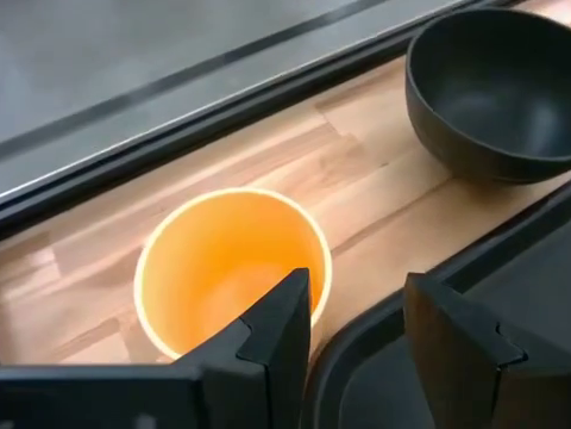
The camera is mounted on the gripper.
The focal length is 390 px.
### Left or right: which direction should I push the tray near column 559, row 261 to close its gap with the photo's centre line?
Left

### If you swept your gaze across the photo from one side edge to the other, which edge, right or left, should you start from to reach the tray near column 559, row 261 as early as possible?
Right

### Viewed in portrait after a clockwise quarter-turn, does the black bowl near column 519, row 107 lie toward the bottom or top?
Bottom

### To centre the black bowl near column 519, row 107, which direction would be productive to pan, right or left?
Right

